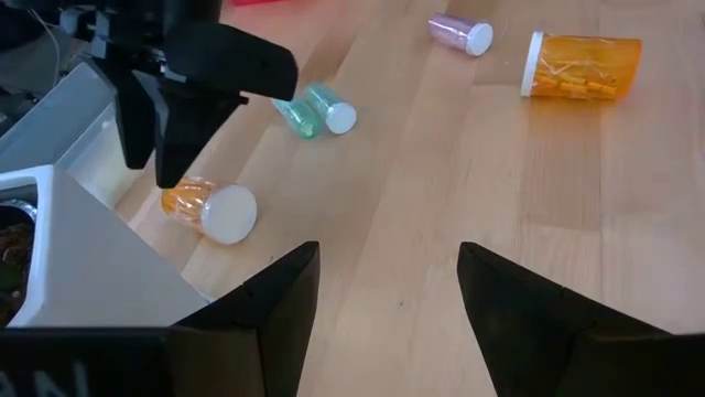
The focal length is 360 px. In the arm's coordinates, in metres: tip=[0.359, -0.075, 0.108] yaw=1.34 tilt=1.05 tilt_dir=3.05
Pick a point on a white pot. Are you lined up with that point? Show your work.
White pot: pixel (104, 282)
Going straight down, the gripper lands at: (422, 366)
Gap right in the image ≈ -0.117 m
Gap up in the image ≈ 0.011 m
Image right, in the arm's axes = (cos(yaw), sin(yaw)) = (cos(1.34), sin(1.34)) = (0.229, 0.973)
Image up, in the arm's axes = (-sin(yaw), cos(yaw)) = (-0.973, 0.229)
Move = gap right · image right + gap up · image up = -0.117 · (0.229, 0.973) + 0.011 · (-0.973, 0.229) = (-0.037, -0.111) m
New position = tip + move = (0.359, -0.075) + (-0.037, -0.111) = (0.322, -0.186) m
Distance to move = √((-0.037)² + (-0.111)²) = 0.117 m
Lined up (within 0.02 m)? 0.117 ≥ 0.02, so no
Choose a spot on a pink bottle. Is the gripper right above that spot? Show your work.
Pink bottle: pixel (461, 33)
Going straight down, the gripper lands at: (422, 366)
Gap right in the image ≈ 0.071 m
Gap up in the image ≈ 0.280 m
Image right, in the arm's axes = (cos(yaw), sin(yaw)) = (cos(1.34), sin(1.34)) = (0.229, 0.973)
Image up, in the arm's axes = (-sin(yaw), cos(yaw)) = (-0.973, 0.229)
Move = gap right · image right + gap up · image up = 0.071 · (0.229, 0.973) + 0.280 · (-0.973, 0.229) = (-0.256, 0.133) m
New position = tip + move = (0.359, -0.075) + (-0.256, 0.133) = (0.103, 0.058) m
Distance to move = √((-0.256)² + 0.133²) = 0.288 m
Lined up (within 0.02 m)? 0.288 ≥ 0.02, so no
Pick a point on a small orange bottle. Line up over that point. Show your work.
Small orange bottle: pixel (581, 67)
Going straight down, the gripper lands at: (422, 366)
Gap right in the image ≈ 0.137 m
Gap up in the image ≈ 0.180 m
Image right, in the arm's axes = (cos(yaw), sin(yaw)) = (cos(1.34), sin(1.34)) = (0.229, 0.973)
Image up, in the arm's axes = (-sin(yaw), cos(yaw)) = (-0.973, 0.229)
Move = gap right · image right + gap up · image up = 0.137 · (0.229, 0.973) + 0.180 · (-0.973, 0.229) = (-0.144, 0.175) m
New position = tip + move = (0.359, -0.075) + (-0.144, 0.175) = (0.215, 0.100) m
Distance to move = √((-0.144)² + 0.175²) = 0.227 m
Lined up before moving (within 0.02 m)? 0.227 ≥ 0.02, so no
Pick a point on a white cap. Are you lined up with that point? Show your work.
White cap: pixel (228, 215)
Going straight down, the gripper lands at: (422, 366)
Gap right in the image ≈ -0.131 m
Gap up in the image ≈ 0.108 m
Image right, in the arm's axes = (cos(yaw), sin(yaw)) = (cos(1.34), sin(1.34)) = (0.229, 0.973)
Image up, in the arm's axes = (-sin(yaw), cos(yaw)) = (-0.973, 0.229)
Move = gap right · image right + gap up · image up = -0.131 · (0.229, 0.973) + 0.108 · (-0.973, 0.229) = (-0.135, -0.103) m
New position = tip + move = (0.359, -0.075) + (-0.135, -0.103) = (0.224, -0.178) m
Distance to move = √((-0.135)² + (-0.103)²) = 0.170 m
Lined up (within 0.02 m)? 0.170 ≥ 0.02, so no
